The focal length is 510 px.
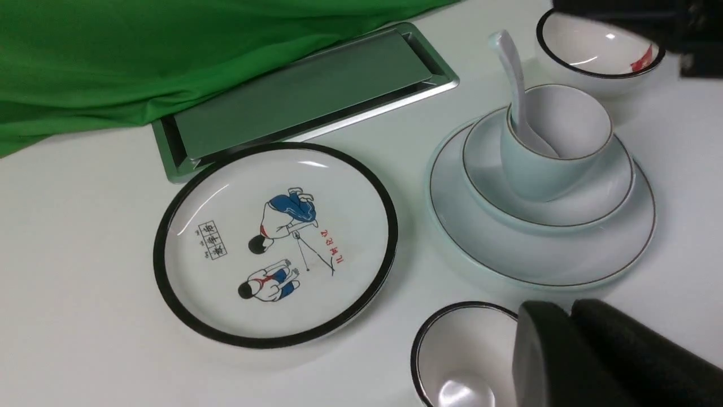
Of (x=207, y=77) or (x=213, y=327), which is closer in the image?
(x=213, y=327)

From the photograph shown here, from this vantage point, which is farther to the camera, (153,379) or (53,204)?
(53,204)

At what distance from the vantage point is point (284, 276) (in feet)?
1.32

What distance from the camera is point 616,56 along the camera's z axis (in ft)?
1.67

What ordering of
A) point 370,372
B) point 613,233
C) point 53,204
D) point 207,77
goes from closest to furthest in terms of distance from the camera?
point 370,372 < point 613,233 < point 53,204 < point 207,77

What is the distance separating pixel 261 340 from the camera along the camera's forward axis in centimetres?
35.6

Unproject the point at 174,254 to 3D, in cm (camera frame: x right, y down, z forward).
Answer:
(-15.0, 3.6, 40.8)

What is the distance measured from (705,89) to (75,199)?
622 millimetres

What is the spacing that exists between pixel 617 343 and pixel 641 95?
505 mm

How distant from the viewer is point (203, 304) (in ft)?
1.26

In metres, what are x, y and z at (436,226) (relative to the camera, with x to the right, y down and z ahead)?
(0.061, 0.014, 0.416)

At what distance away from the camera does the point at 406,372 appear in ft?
1.19

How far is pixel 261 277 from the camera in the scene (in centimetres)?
40.2

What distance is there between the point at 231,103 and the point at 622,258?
1.269ft

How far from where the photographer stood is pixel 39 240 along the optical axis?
0.44 m

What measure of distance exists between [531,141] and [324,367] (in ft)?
0.76

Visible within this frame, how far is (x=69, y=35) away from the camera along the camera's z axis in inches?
17.65

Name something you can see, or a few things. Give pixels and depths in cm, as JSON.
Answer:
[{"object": "black-rimmed cup", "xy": [458, 362], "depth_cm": 32.7}]
